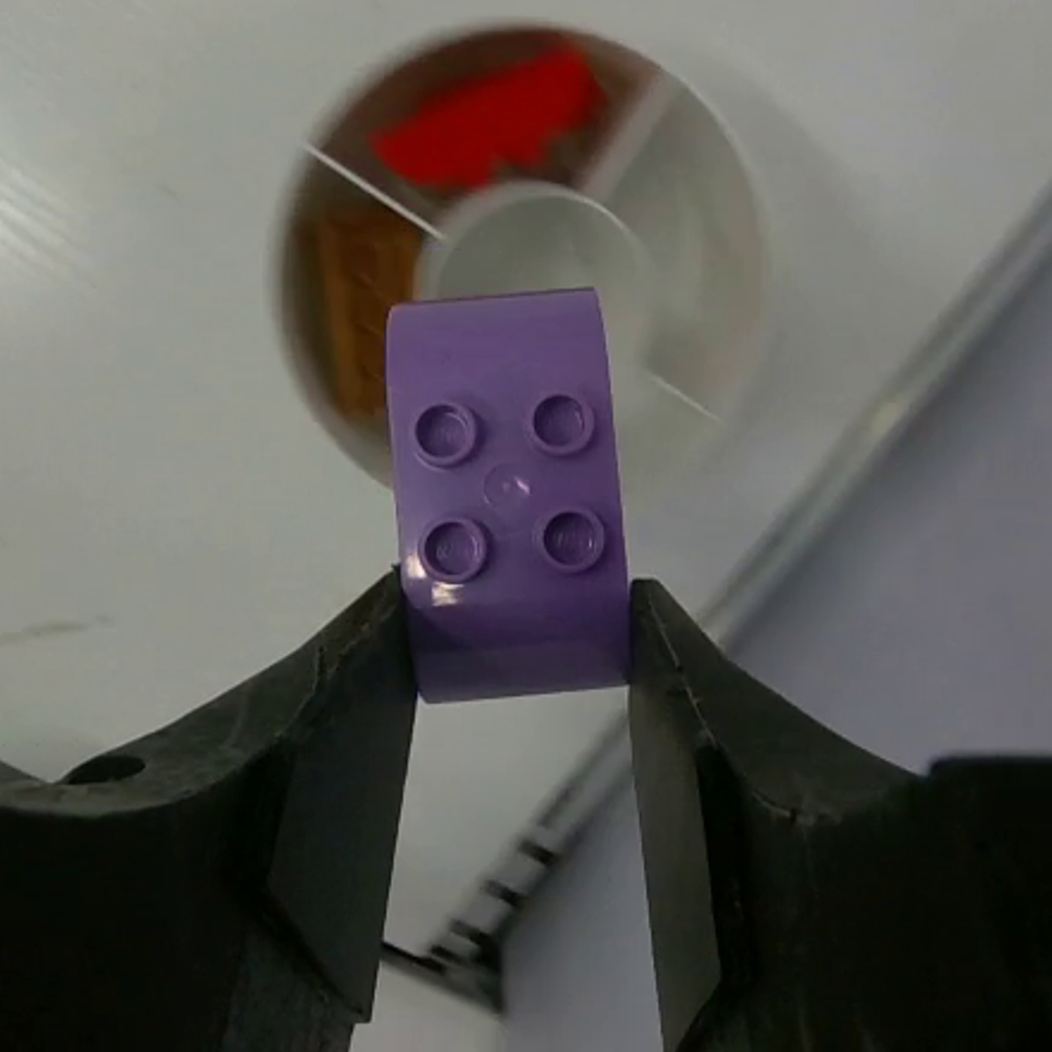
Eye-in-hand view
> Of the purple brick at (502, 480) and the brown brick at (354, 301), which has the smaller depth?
The purple brick.
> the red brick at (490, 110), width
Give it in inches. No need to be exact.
1 inch.
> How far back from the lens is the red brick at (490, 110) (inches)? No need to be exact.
10 inches.
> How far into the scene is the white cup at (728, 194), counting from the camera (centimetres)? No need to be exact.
28 centimetres.
